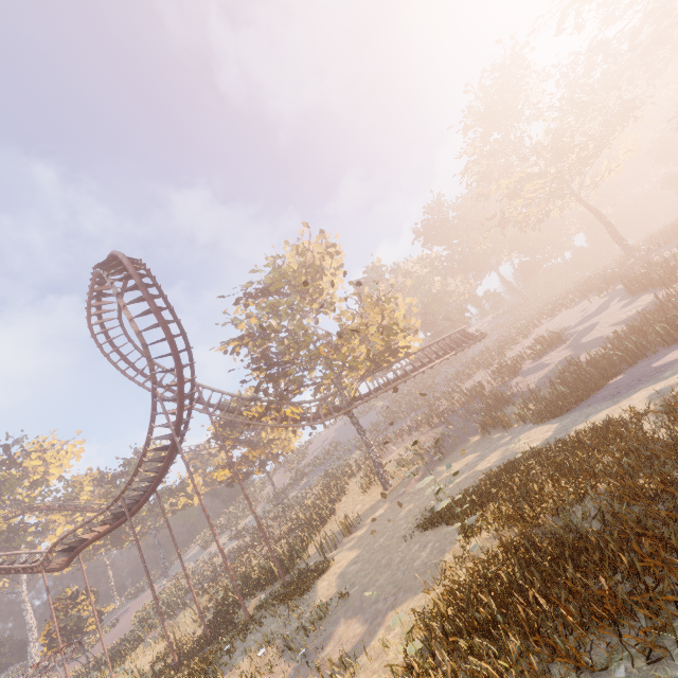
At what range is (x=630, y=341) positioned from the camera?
17281 millimetres

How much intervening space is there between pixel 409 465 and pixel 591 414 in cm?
1562

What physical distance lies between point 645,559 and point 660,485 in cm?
228

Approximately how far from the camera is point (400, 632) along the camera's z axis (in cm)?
722

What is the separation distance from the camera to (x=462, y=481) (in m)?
15.5

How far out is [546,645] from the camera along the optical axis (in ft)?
14.9

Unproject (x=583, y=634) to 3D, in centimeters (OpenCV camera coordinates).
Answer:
(308, 373, 428)

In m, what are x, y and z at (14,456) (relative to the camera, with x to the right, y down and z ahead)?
(-61.42, 22.14, 64.12)

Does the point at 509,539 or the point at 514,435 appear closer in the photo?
the point at 509,539

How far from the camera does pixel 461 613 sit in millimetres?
6277

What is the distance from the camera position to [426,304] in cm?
5791

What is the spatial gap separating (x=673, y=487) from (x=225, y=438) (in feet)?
142

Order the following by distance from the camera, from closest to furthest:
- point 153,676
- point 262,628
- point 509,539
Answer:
point 509,539
point 262,628
point 153,676

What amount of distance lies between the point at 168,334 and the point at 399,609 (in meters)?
15.6

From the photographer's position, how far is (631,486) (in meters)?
6.34

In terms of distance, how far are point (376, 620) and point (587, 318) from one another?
31.1 meters

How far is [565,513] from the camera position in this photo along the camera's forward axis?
22.5 feet

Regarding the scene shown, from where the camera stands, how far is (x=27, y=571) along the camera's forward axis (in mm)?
25688

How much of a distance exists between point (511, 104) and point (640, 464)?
4228 cm

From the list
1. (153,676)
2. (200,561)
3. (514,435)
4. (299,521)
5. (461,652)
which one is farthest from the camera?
(200,561)

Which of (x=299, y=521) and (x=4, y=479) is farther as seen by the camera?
(x=4, y=479)

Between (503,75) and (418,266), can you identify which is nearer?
(503,75)

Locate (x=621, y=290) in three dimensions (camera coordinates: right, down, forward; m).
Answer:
(25.09, -4.28, 30.12)
